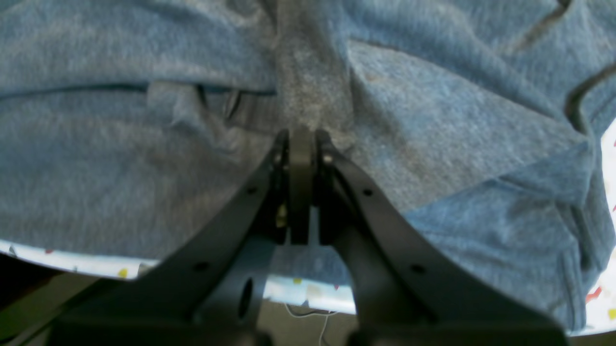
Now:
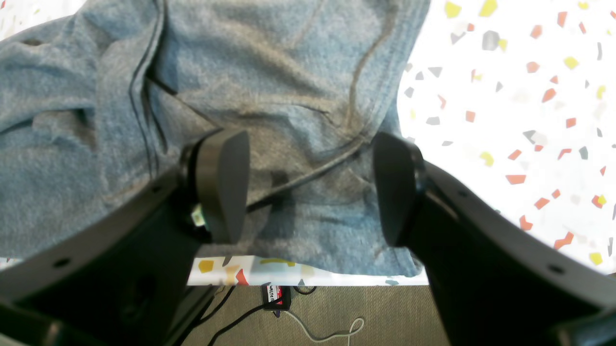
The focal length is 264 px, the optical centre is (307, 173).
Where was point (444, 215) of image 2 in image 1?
on the gripper
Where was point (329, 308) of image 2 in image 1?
hidden
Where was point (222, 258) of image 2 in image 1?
hidden
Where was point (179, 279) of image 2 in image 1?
on the gripper
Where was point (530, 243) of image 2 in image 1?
on the gripper
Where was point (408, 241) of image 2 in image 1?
on the gripper
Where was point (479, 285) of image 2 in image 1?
on the gripper
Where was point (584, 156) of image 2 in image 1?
out of view
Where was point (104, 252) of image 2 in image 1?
on the gripper
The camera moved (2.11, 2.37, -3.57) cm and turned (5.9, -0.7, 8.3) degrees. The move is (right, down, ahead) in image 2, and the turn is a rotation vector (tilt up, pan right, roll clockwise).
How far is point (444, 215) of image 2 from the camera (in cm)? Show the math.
Match in image 1: it moves with the camera, so can't triangulate
Depth by eye ≈ 7.1 cm
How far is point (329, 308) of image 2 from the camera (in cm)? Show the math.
Match in image 1: hidden, so can't triangulate
Depth by eye ≈ 100.7 cm
